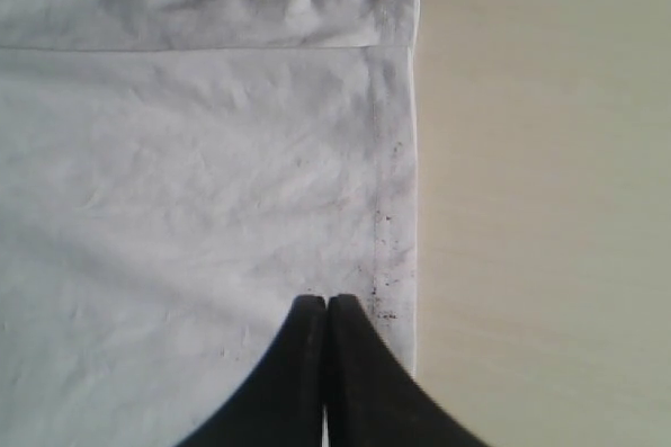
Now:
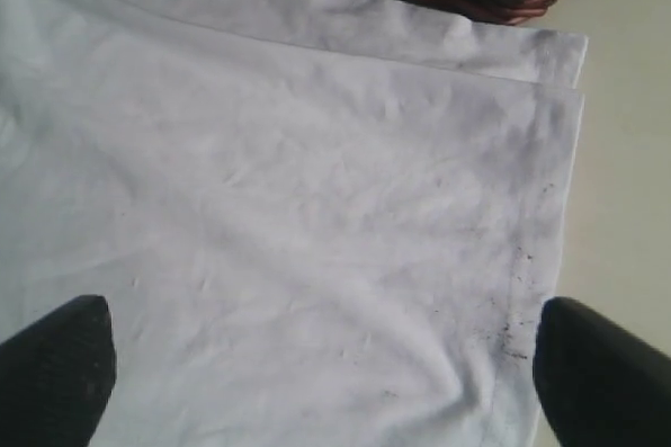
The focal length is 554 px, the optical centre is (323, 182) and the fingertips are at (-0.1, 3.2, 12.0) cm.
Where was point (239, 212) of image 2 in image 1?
[102, 233]
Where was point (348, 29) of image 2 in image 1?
[188, 24]
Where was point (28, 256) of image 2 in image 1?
out of view
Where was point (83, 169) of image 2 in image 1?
out of view
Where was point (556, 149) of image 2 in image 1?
[396, 107]
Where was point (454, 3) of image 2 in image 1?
out of view
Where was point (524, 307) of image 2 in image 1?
[389, 268]
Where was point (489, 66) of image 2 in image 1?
[331, 37]
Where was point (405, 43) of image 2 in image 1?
[248, 27]
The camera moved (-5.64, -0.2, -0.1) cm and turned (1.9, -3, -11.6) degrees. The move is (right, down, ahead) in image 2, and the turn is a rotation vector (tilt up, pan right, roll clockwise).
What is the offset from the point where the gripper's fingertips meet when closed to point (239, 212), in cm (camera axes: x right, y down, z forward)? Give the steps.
In image 1: (102, 233)
Lens distortion: small
Corrected for the turn = (102, 233) rotated by (-1.9, 3, 11.6) degrees = (127, 208)
Parallax in x = 127 − 239 = -112 px
Pixels from centre = 127 − 323 = -196 px
Depth = (focal length × move right − pixels from centre × move ahead) / parallax = (554 × (-5.64) − (-196) × (-0.1)) / (-112) = (-3124.56 − 19.6) / (-112) = -3144.16 / (-112) = 28.1 cm
Right of the camera = (x − centre x) × depth / focal length = (239 − 323) × 28.1 / 554 = -4.3 cm
Down from the camera = (y − centre y) × depth / focal length = (212 − 182) × 28.1 / 554 = 1.5 cm
From the fingertips = (right, down, depth) − fingertips = (-4.3, 1.5, 28.1) − (-0.1, 3.2, 12.0) = (-4.2, -1.7, 16.1) cm
Between the fingers? no
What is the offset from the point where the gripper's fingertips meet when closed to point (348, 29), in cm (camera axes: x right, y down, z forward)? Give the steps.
In image 1: (188, 24)
Lens distortion: small
Corrected for the turn = (188, 24) rotated by (-1.9, 3, 11.6) degrees = (251, 25)
Parallax in x = 251 − 348 = -97 px
Pixels from centre = 251 − 323 = -72 px
Depth = (focal length × move right − pixels from centre × move ahead) / parallax = (554 × (-5.64) − (-72) × (-0.1)) / (-97) = (-3124.56 − 7.2) / (-97) = -3131.76 / (-97) = 32.3 cm
Right of the camera = (x − centre x) × depth / focal length = (348 − 323) × 32.3 / 554 = 1.5 cm
Down from the camera = (y − centre y) × depth / focal length = (29 − 182) × 32.3 / 554 = -8.9 cm
From the fingertips = (right, down, depth) − fingertips = (1.5, -8.9, 32.3) − (-0.1, 3.2, 12.0) = (1.6, -12.1, 20.3) cm
Between the fingers? no
